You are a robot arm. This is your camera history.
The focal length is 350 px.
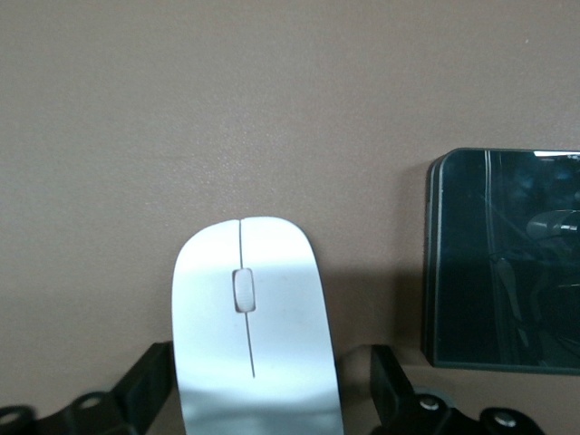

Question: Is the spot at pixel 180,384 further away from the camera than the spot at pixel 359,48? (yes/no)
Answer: no

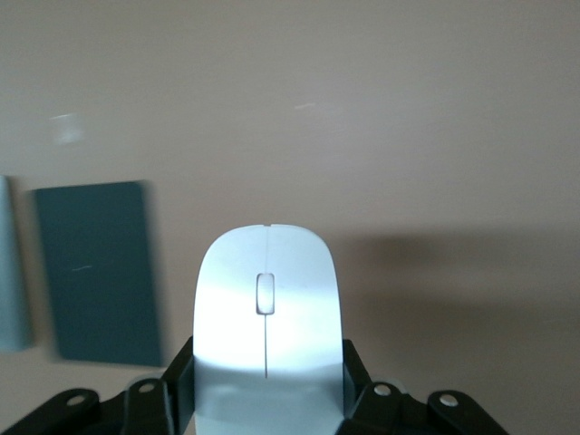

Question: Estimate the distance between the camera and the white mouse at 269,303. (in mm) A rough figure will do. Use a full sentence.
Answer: The white mouse at 269,303 has a depth from the camera of 139 mm.

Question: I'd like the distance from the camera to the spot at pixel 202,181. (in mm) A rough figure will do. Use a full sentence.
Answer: In camera coordinates, the spot at pixel 202,181 has a depth of 346 mm.

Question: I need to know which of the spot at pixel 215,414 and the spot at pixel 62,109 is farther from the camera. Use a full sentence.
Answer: Between the spot at pixel 215,414 and the spot at pixel 62,109, the one lying at greater depth is the spot at pixel 62,109.

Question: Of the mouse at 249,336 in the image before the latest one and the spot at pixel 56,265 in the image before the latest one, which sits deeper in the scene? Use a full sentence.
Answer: Out of the mouse at 249,336 in the image before the latest one and the spot at pixel 56,265 in the image before the latest one, the one further from the camera is the spot at pixel 56,265 in the image before the latest one.

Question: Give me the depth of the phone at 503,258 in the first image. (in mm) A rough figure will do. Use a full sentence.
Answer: The phone at 503,258 in the first image appears at a camera distance of 131 mm.

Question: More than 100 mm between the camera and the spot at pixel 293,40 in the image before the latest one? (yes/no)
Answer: yes

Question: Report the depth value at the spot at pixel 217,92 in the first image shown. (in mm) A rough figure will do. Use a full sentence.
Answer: The distance from the camera to the spot at pixel 217,92 in the first image shown is 150 mm.

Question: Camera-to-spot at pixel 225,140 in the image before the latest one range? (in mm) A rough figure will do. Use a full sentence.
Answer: The camera is separated from the spot at pixel 225,140 in the image before the latest one by 149 mm.

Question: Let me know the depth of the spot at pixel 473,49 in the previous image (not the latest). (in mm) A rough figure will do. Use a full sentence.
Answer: The depth of the spot at pixel 473,49 in the previous image (not the latest) is 146 mm.

